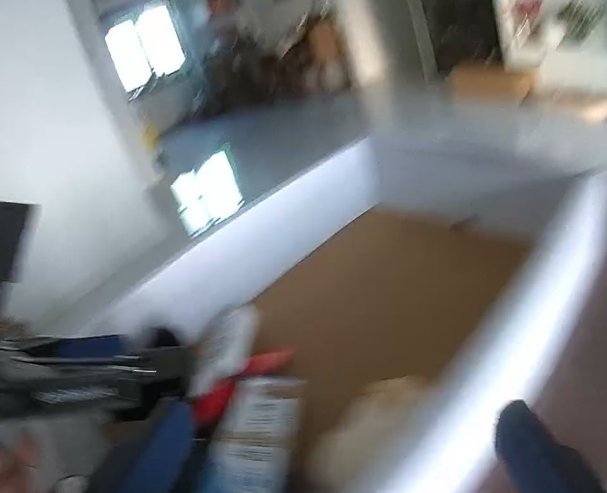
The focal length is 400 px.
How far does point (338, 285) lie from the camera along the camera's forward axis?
0.394 metres

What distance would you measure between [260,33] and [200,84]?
96.8cm

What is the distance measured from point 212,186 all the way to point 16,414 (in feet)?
8.792

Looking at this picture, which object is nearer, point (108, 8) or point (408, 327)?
point (408, 327)

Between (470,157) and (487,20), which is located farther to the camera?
(487,20)

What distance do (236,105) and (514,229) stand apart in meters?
4.839

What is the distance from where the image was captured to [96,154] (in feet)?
6.123

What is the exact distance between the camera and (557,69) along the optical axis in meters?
2.314

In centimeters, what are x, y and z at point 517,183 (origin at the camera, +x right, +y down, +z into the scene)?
(21.6, -6.9, 36.0)

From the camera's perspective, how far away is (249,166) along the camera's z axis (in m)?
2.803

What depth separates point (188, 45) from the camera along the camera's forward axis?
13.510ft

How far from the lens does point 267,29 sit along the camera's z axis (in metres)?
4.364

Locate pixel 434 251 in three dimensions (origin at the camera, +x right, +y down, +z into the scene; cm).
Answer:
(13.6, 0.4, 39.6)

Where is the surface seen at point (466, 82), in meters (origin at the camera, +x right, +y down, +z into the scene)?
(1.186, -1.271, 2.628)

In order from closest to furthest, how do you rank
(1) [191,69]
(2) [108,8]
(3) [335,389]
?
(3) [335,389]
(2) [108,8]
(1) [191,69]

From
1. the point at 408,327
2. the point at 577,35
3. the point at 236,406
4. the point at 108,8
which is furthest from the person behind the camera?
the point at 108,8

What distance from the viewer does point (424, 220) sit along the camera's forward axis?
45.6 centimetres

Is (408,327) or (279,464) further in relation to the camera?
(408,327)

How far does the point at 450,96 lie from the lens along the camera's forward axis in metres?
2.945

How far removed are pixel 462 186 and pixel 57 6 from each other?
2.132 m

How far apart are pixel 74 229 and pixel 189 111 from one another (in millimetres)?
3012

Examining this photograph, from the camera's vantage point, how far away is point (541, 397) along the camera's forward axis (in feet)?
0.734

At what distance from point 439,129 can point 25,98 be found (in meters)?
2.401
